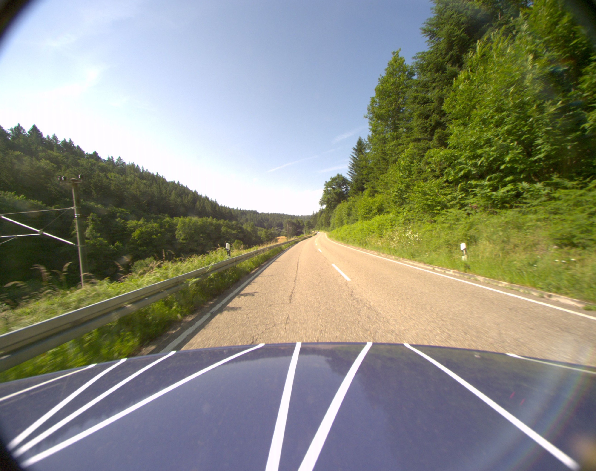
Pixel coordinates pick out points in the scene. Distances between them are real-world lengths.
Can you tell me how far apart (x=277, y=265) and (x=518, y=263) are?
31.0ft

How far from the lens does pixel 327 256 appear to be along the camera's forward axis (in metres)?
15.0

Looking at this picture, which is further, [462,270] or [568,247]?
[462,270]

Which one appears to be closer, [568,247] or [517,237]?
[568,247]

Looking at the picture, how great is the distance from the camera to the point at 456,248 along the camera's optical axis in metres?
8.95

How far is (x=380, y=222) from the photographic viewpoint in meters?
20.7

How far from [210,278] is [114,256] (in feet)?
329

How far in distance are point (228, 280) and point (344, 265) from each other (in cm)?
614

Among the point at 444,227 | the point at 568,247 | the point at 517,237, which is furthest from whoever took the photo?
the point at 444,227

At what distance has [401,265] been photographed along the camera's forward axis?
10.4 m

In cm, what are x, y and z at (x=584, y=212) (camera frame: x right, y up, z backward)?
(797, 71, -585)

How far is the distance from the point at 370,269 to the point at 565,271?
555 centimetres

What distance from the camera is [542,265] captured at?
525 centimetres

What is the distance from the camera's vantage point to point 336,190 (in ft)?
257

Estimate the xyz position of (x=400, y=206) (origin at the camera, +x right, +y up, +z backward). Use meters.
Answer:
(9.75, 3.05, -20.17)

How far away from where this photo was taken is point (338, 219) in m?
53.2

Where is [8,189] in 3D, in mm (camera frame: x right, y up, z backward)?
(-111120, 18487, -79943)

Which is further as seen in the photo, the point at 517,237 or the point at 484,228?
the point at 484,228

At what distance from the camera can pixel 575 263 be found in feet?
15.8

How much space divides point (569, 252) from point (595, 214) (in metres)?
1.75

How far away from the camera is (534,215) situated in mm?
7048

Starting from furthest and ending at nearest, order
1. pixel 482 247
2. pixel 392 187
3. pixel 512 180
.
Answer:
pixel 392 187
pixel 512 180
pixel 482 247

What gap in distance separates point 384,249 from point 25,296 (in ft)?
297
